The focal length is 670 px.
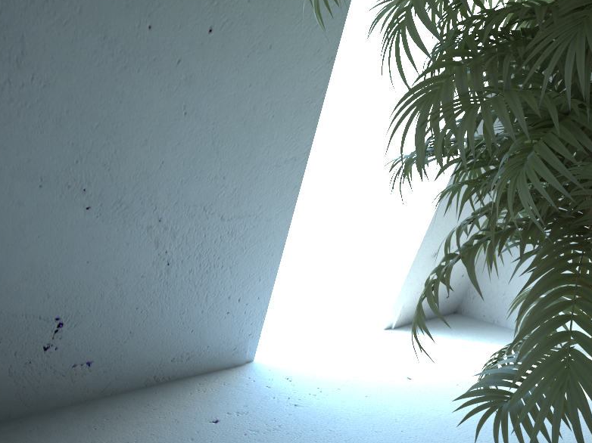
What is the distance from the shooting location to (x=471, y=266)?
1.10m

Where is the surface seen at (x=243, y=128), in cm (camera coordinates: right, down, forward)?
(-16, -28, 200)

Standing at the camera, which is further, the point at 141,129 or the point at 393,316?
the point at 393,316

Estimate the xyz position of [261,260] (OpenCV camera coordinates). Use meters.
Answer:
(-0.13, 0.14, 2.45)

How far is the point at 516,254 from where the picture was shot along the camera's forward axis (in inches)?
116

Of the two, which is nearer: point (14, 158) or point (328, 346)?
point (14, 158)

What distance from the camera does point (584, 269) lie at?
1210mm

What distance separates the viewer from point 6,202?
1.82 meters

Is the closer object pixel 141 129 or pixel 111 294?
pixel 141 129

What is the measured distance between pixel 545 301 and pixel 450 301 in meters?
2.37

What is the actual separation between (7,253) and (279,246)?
0.93m

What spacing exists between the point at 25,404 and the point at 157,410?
0.48 m

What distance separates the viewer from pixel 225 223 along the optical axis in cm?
224

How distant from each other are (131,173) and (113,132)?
158 mm

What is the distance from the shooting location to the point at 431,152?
130 cm

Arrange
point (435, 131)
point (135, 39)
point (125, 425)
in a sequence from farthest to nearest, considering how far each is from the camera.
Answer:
point (125, 425), point (135, 39), point (435, 131)

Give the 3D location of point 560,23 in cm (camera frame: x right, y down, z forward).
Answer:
(33, -25, 85)

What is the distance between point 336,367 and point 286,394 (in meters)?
0.32

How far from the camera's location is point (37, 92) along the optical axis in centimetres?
164

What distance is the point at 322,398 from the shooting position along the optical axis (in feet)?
7.96

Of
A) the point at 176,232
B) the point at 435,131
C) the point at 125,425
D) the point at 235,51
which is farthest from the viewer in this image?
the point at 125,425

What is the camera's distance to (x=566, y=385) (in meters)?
0.85

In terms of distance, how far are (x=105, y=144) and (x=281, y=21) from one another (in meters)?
0.59
